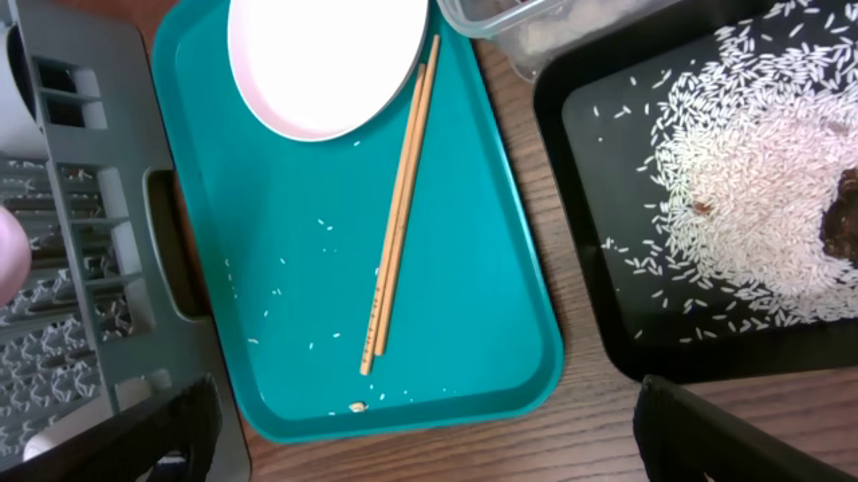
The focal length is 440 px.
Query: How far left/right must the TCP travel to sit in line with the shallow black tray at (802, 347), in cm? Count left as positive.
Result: -20
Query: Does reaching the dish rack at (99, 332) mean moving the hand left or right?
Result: left
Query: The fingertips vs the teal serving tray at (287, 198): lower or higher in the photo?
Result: lower
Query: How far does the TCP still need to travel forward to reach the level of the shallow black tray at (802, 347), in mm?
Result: 111
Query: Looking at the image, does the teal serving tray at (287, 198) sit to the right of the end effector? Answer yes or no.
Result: no
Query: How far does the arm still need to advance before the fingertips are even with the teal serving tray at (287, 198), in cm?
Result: 28
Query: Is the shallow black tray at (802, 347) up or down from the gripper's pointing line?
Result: down
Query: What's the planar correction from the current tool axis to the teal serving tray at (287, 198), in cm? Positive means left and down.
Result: (12, 5)
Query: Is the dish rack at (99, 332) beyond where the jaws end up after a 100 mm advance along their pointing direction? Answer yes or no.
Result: yes
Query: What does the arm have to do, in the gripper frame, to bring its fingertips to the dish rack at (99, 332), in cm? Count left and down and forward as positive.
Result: (26, 14, 21)
